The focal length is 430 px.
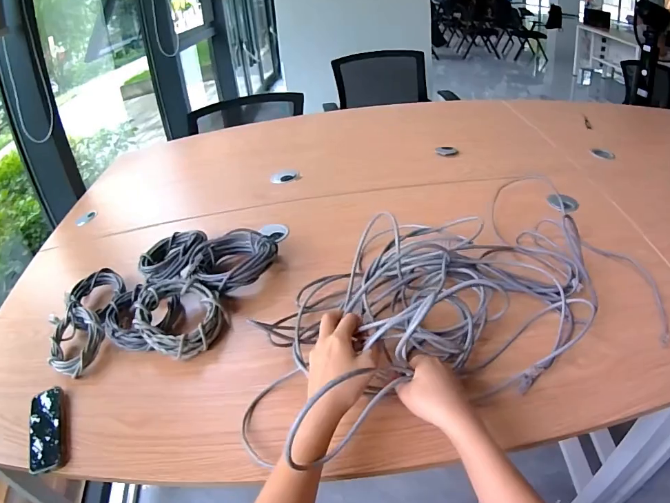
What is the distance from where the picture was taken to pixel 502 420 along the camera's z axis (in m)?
0.424

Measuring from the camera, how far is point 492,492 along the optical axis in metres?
0.299

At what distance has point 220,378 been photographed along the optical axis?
0.540 metres

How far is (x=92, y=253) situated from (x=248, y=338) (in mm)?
585

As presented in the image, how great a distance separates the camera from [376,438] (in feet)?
1.461

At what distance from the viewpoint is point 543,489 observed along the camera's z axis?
38.88 inches

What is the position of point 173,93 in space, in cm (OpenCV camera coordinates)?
(-92.5, -88.3, 215.7)

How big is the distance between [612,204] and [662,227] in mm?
123

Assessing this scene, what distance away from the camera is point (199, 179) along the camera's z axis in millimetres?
1084

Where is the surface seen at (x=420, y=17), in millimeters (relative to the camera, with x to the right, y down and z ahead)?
(404, -1255, 1989)

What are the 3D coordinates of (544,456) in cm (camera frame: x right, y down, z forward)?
(57.1, 57.1, 98.0)

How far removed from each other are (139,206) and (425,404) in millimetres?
922

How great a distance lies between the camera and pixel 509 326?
1.738ft

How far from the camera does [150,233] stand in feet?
3.047

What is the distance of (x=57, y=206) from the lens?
1123mm

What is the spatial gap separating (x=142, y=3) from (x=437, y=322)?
2479mm
